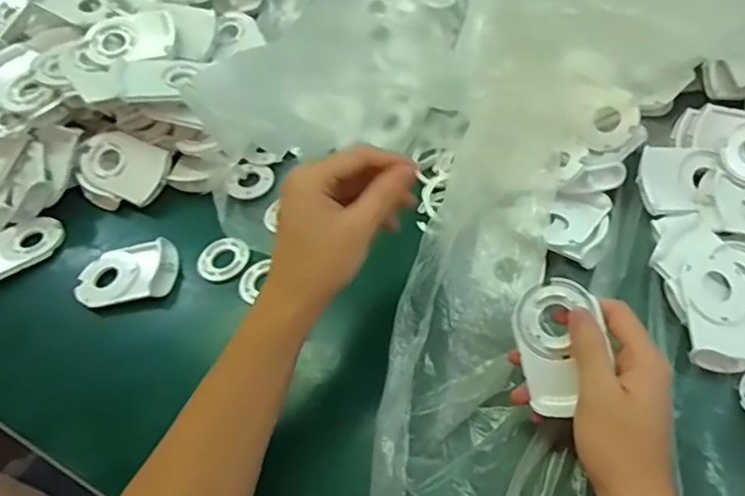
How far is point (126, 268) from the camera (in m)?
0.51
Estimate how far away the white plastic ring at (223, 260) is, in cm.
52.3
